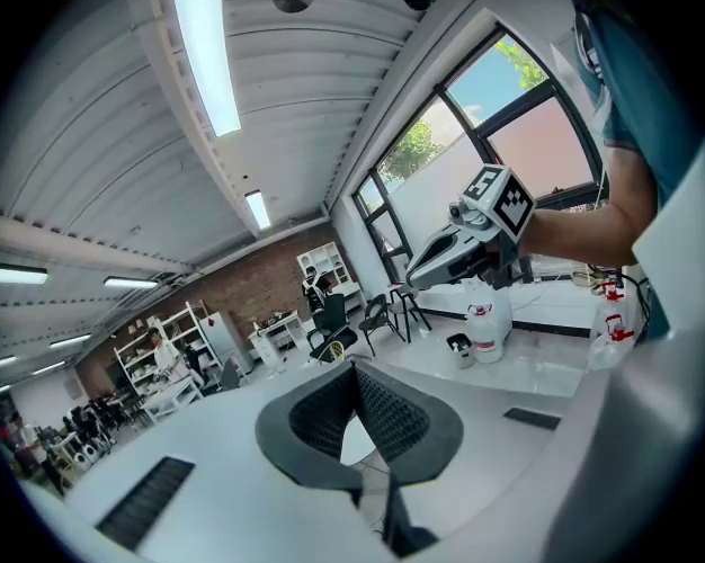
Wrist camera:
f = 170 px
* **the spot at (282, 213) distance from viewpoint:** 423 cm
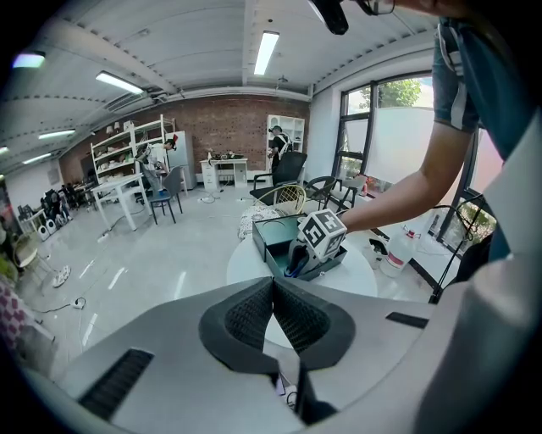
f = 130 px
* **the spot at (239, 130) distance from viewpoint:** 376 cm
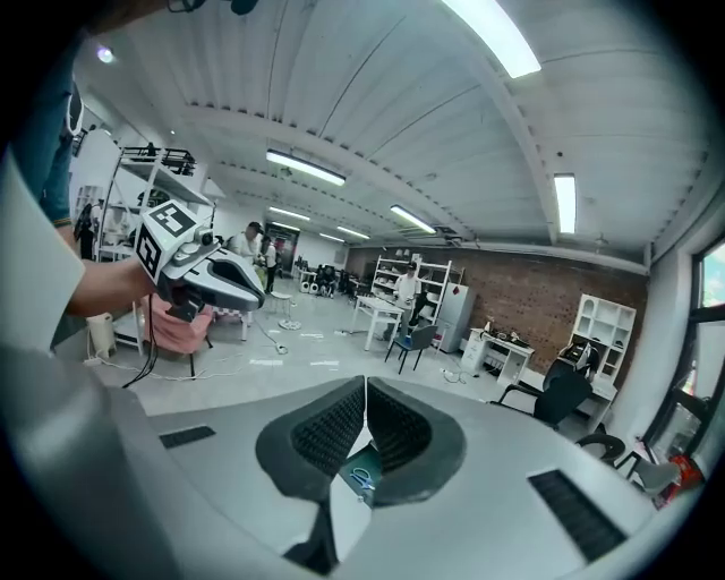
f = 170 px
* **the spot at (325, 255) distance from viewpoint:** 704 cm
